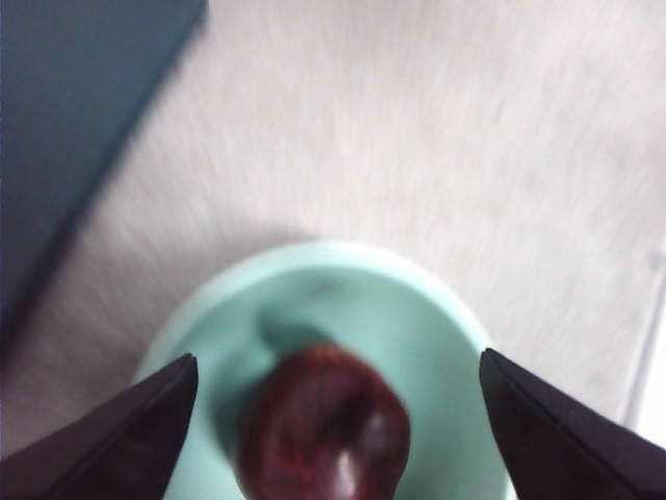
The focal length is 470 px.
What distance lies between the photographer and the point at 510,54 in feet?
0.838

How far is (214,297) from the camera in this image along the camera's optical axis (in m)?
0.155

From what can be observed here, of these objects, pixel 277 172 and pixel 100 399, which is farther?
pixel 277 172

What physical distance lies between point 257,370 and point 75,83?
0.490 ft

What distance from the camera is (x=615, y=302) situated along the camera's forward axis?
0.768 feet

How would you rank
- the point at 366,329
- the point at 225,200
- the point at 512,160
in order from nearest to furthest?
the point at 366,329 → the point at 225,200 → the point at 512,160

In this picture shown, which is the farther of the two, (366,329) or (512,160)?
(512,160)

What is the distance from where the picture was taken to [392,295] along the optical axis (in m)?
0.169

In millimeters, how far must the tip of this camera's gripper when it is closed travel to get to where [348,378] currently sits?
39

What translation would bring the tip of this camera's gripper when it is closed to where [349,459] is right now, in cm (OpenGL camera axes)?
(0.2, -3.5, -2.3)

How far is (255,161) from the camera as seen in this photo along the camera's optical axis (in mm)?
220

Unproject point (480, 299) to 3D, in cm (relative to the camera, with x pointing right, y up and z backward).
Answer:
(6.6, -2.3, -22.3)

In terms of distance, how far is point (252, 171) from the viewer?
219mm

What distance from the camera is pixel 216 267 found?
20.7 centimetres

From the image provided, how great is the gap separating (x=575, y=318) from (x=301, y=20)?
0.200 metres

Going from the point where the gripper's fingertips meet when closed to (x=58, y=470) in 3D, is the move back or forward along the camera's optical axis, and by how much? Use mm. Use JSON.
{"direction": "back", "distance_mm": 50}

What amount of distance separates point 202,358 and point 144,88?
125 millimetres

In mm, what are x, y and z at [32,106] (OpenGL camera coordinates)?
(-133, 62, -205)

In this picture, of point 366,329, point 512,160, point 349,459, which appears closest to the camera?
point 349,459

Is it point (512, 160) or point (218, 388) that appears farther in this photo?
point (512, 160)

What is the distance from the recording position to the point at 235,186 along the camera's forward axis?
216mm

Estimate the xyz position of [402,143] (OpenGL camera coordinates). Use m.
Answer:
(0.030, 0.053, -0.234)

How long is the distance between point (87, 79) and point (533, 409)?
219mm

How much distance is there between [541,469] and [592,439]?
1.7cm

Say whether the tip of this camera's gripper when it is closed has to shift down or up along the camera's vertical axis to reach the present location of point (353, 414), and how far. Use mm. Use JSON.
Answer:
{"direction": "down", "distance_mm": 23}

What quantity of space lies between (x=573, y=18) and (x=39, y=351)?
1.031ft

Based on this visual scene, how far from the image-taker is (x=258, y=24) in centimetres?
23.5
